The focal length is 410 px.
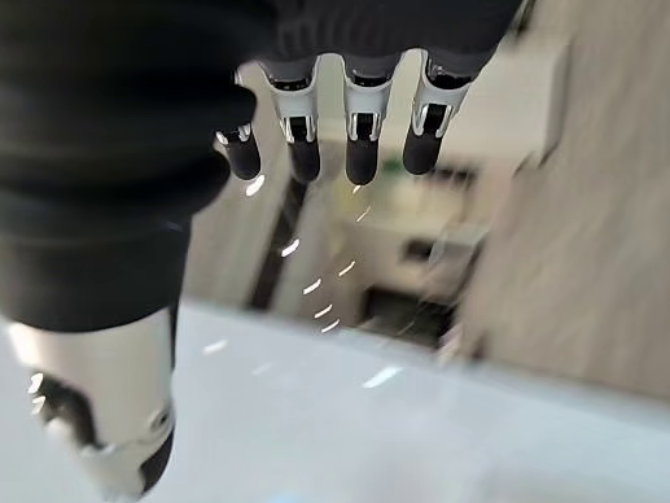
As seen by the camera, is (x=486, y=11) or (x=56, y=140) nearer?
(x=56, y=140)

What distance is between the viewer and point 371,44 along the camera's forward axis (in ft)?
0.249

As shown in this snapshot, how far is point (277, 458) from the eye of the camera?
1.708 ft

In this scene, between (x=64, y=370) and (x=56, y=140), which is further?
(x=64, y=370)

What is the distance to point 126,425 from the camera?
75 mm

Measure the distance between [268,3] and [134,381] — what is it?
0.214ft

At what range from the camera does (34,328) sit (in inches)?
2.64

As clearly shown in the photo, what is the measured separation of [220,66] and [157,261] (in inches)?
1.26

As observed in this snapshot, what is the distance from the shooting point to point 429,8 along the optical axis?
0.069 meters

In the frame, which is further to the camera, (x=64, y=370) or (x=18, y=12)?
(x=64, y=370)

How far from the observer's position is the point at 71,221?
5.4cm

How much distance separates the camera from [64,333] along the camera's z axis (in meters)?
0.067

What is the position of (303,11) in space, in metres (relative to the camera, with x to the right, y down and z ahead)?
(-0.005, -0.036, 0.065)

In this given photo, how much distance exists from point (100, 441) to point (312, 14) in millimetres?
82

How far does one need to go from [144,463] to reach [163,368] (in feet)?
0.069

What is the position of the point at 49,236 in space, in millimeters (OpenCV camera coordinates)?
(-38, -2, 54)

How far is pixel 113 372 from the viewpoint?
7.1 centimetres

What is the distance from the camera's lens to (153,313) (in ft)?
0.242

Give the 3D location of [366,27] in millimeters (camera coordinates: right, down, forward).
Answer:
(5, -37, 72)

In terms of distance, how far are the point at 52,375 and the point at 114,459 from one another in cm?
2.2

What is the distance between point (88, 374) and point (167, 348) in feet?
0.044
